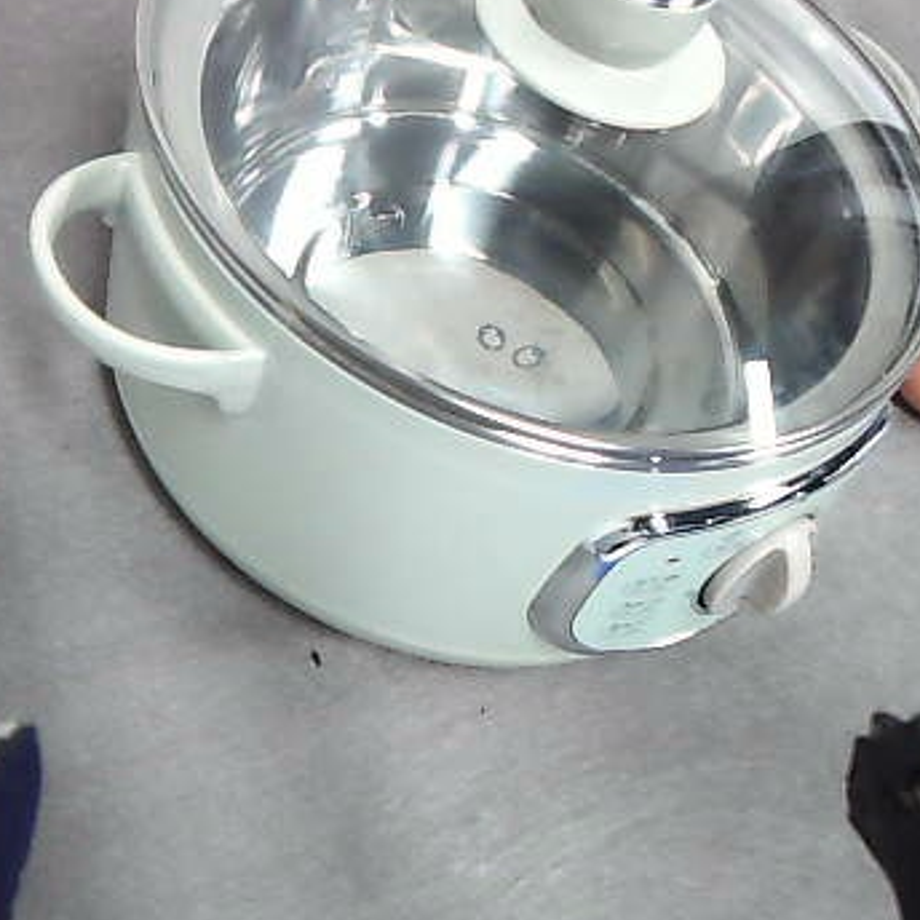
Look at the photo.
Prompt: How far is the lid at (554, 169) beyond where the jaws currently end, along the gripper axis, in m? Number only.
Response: 0.355

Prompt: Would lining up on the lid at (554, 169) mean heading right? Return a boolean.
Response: True

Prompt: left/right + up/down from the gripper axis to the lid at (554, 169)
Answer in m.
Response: 0.038 right, then 0.034 up

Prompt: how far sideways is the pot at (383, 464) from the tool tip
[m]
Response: 0.017 left

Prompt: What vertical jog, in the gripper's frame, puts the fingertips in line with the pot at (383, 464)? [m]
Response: 0.021 down

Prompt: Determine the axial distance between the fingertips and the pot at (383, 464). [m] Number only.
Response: 0.168

